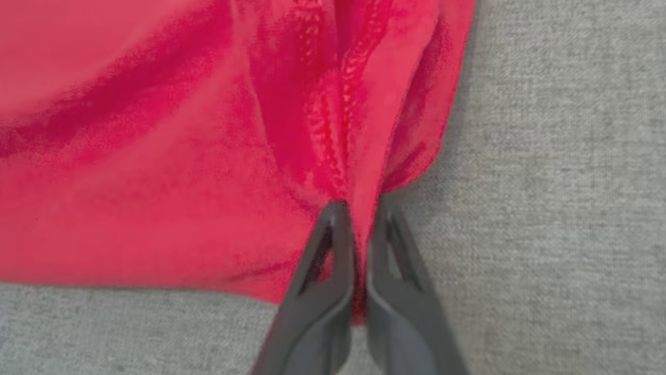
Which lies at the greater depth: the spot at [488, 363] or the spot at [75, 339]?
The spot at [75, 339].

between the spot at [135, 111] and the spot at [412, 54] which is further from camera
The spot at [135, 111].

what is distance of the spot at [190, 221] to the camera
14.2 centimetres.

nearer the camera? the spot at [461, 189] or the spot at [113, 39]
The spot at [461, 189].

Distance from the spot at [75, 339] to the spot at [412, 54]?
12.5 centimetres.

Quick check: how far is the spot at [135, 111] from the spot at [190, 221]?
4.5 centimetres.

